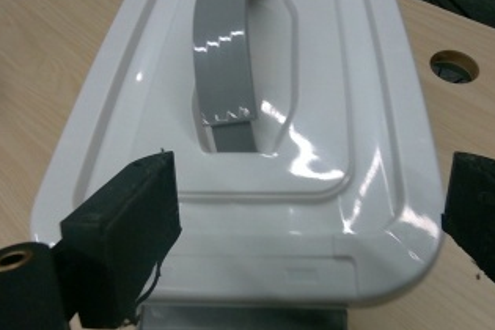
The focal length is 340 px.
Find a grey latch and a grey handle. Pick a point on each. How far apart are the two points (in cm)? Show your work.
Grey latch: at (241, 319), depth ~ 14.0 cm
Grey handle: at (228, 68), depth ~ 15.9 cm
Offset in the image plane ~ 10.8 cm
Depth offset = 15.9 - 14.0 = 1.9 cm
Total distance = sqrt(offset in the image plane**2 + depth offset**2) = sqrt(10.8**2 + 1.9**2) = 11.0 cm
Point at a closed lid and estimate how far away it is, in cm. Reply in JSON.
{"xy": [264, 153], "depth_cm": 16.3}
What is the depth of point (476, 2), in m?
1.387
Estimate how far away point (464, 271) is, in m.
0.244
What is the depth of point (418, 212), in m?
0.137
